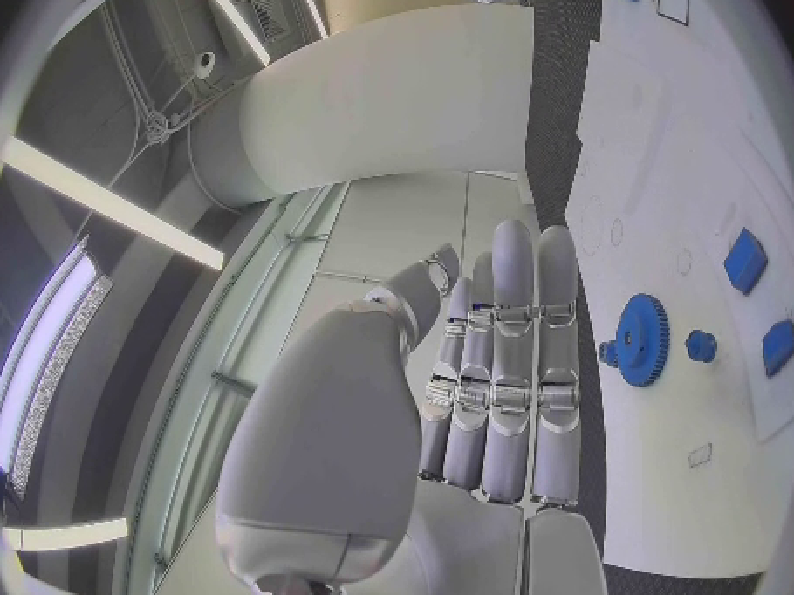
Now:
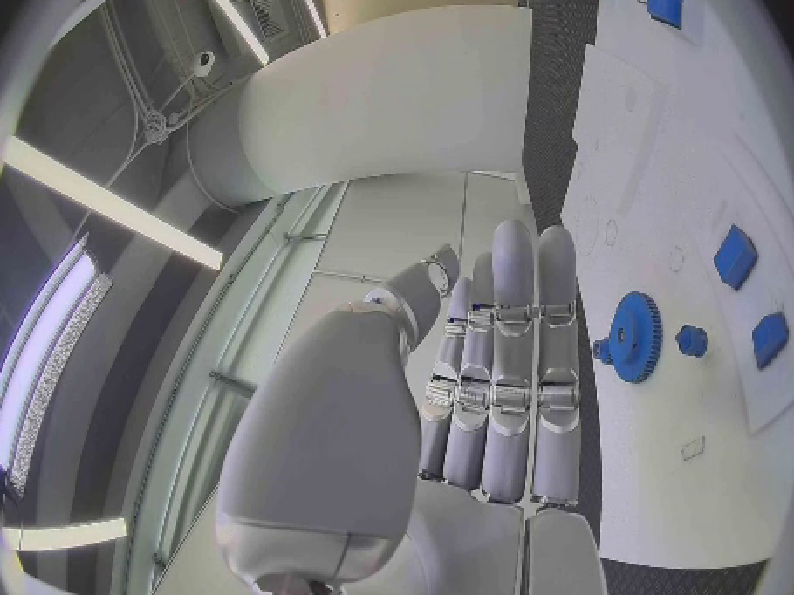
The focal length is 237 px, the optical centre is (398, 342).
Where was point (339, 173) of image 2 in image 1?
[341, 173]
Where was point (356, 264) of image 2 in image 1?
[358, 264]
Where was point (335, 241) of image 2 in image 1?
[337, 241]
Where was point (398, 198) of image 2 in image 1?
[400, 198]
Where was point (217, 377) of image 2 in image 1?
[218, 378]
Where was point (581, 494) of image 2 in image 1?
[582, 496]
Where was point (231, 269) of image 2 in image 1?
[232, 270]
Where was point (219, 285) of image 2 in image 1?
[220, 285]
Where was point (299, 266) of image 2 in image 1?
[300, 266]
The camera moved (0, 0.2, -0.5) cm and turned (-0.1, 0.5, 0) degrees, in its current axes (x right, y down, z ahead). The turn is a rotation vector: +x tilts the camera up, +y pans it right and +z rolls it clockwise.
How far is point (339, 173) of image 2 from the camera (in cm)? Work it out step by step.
Same point in image 1: (341, 173)
Lens distortion: too large to triangulate
Depth by eye ≈ 132.0 cm
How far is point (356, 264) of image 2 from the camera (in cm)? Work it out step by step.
Same point in image 1: (358, 264)
Lens distortion: too large to triangulate
Depth by eye ≈ 138.4 cm
